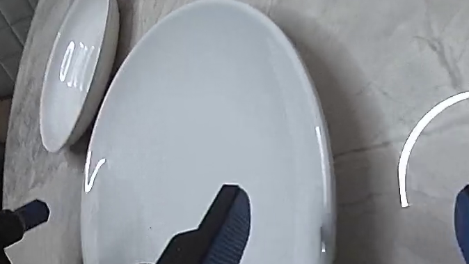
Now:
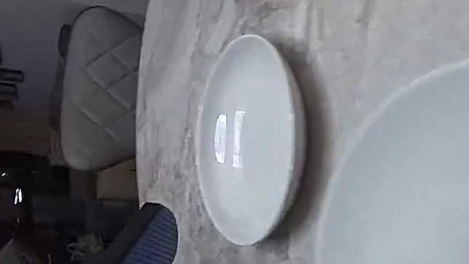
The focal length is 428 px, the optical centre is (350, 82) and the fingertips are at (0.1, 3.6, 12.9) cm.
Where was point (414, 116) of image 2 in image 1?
[159, 42]
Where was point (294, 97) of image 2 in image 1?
[108, 32]
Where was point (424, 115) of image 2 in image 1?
[165, 42]
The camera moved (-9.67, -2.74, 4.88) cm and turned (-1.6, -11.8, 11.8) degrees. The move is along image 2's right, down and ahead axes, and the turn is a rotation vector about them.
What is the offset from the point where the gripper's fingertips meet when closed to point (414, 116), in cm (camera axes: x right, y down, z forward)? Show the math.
In image 1: (159, 42)
Lens distortion: too large to triangulate
Depth by eye ~ 20.5 cm
Right of the camera = (x - centre x) * depth / focal length = (414 - 350) * 20.5 / 428 = 3.1 cm
Down from the camera = (y - centre y) * depth / focal length = (116 - 82) * 20.5 / 428 = 1.6 cm
From the fingertips = (right, down, depth) - fingertips = (3.1, 1.6, 20.5) - (0.1, 3.6, 12.9) = (3.0, -2.0, 7.6) cm
Between the fingers? no
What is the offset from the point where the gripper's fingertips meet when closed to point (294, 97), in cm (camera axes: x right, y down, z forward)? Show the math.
In image 1: (108, 32)
Lens distortion: too large to triangulate
Depth by eye ~ 29.7 cm
Right of the camera = (x - centre x) * depth / focal length = (294 - 350) * 29.7 / 428 = -3.9 cm
Down from the camera = (y - centre y) * depth / focal length = (97 - 82) * 29.7 / 428 = 1.0 cm
From the fingertips = (right, down, depth) - fingertips = (-3.9, 1.0, 29.7) - (0.1, 3.6, 12.9) = (-4.0, -2.6, 16.8) cm
Between the fingers? no
